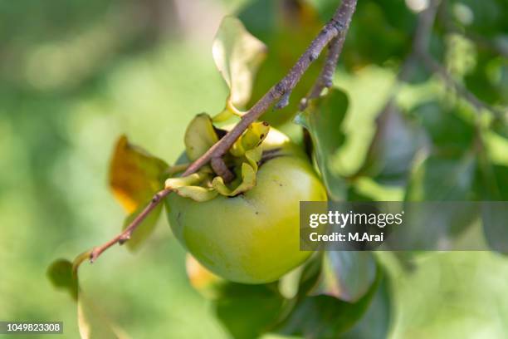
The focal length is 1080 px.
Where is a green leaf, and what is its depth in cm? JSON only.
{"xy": [327, 135], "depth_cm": 47.8}
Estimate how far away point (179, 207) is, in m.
0.446
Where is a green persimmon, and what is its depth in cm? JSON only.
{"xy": [252, 218], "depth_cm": 43.2}
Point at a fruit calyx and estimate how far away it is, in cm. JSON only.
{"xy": [227, 164], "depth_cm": 45.2}
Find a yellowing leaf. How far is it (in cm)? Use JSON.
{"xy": [237, 58], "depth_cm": 47.1}
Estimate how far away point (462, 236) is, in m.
0.524
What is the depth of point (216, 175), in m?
0.444
